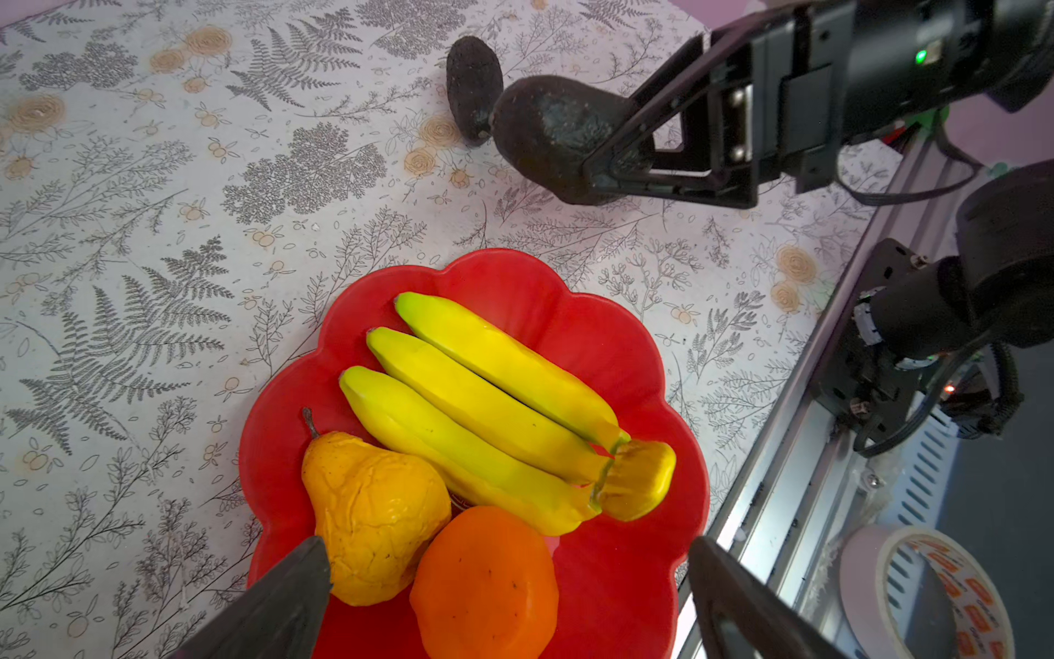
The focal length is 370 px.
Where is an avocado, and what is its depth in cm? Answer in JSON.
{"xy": [474, 85], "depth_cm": 30.6}
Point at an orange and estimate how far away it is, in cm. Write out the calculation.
Position in the image: (485, 596)
Opposite edges: (414, 582), (555, 582)
Apparent size = 555 - 414 = 141 px
Real size ≈ 6.6 cm
Depth = focal length · real size / apparent size = 370 · 6.6 / 141 = 17.3 cm
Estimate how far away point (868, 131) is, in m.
0.16
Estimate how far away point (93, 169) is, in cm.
29.4
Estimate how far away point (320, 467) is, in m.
0.19
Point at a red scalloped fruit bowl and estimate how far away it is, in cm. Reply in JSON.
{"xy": [616, 561], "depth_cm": 21.1}
